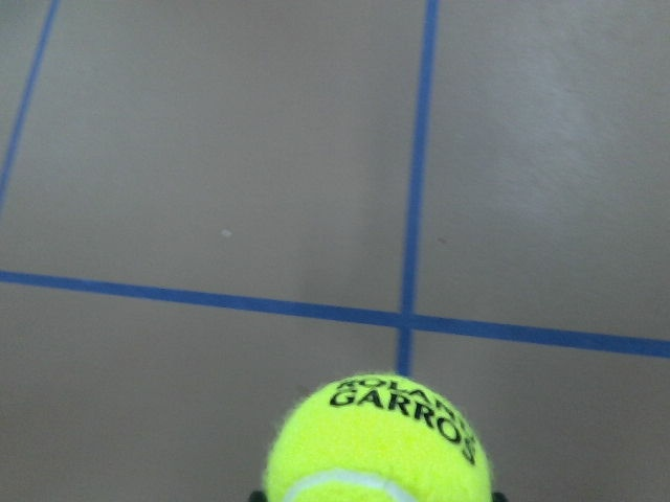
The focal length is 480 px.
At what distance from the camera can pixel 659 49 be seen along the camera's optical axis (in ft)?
1.041

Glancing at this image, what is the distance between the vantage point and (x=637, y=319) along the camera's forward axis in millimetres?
279

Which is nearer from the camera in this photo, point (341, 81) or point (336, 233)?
point (336, 233)

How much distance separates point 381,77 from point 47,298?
0.302m

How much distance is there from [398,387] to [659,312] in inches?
8.35

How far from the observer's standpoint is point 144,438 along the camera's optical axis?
1.060 feet

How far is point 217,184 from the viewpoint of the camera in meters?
0.362

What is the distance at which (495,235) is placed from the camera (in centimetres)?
30.9

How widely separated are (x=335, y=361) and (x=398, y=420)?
0.581ft

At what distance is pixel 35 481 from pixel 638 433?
38.4 cm

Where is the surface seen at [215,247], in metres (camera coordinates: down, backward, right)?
(-0.001, -0.349, -0.087)

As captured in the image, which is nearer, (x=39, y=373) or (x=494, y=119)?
(x=494, y=119)

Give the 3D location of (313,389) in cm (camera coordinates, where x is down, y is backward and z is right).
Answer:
(9.0, -30.8, -1.4)

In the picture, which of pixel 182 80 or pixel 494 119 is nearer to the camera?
pixel 494 119

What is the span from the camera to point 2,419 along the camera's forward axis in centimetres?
34.9

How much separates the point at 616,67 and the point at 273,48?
0.247 meters

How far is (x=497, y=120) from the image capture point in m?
0.328

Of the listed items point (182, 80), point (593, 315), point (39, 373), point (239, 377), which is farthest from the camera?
point (182, 80)

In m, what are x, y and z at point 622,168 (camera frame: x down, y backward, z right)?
(-0.051, -0.303, 0.180)

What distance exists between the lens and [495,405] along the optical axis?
283 mm

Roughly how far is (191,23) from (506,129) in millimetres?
274

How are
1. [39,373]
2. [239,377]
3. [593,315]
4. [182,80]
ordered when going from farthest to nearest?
[182,80], [39,373], [239,377], [593,315]

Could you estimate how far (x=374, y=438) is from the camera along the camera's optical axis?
134 millimetres
